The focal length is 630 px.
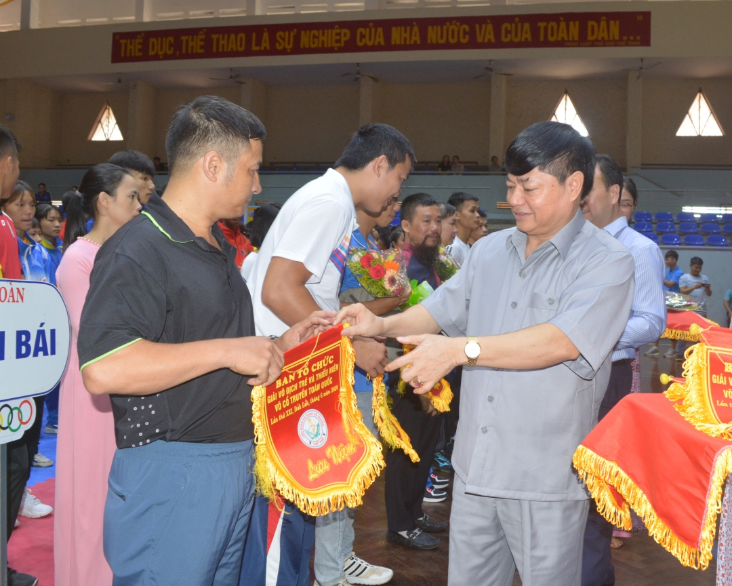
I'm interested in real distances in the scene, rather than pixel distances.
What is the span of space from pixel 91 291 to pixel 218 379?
312 millimetres

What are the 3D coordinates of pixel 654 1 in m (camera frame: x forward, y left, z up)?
(13.36, -6.16, 6.21)

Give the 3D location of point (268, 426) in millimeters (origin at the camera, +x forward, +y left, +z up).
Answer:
(1406, 220, -301)

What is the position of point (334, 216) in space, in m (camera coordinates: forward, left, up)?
(2.01, 0.10, 0.25)

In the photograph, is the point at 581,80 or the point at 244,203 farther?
the point at 581,80

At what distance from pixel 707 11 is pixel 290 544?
1500 cm

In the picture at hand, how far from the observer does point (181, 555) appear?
1275 mm

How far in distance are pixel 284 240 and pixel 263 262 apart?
7.4 inches

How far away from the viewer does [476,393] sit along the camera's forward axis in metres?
1.71

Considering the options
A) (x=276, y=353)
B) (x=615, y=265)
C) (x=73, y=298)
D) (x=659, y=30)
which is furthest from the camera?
(x=659, y=30)

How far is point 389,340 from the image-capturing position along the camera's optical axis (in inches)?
106

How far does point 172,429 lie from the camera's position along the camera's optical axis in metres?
1.27

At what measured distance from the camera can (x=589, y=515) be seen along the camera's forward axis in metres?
2.62

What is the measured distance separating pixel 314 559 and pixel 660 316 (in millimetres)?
1811

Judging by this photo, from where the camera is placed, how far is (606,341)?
5.15ft

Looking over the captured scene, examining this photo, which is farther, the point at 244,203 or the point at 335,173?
the point at 335,173

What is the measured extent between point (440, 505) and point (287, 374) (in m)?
2.50

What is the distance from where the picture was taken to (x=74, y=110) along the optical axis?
58.7 feet

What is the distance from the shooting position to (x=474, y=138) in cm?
1639

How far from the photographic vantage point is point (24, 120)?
16672 mm

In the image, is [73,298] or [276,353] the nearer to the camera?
[276,353]

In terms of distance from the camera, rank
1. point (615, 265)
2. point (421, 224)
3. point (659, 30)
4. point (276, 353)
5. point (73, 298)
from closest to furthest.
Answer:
point (276, 353) < point (615, 265) < point (73, 298) < point (421, 224) < point (659, 30)

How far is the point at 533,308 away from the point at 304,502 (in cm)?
77
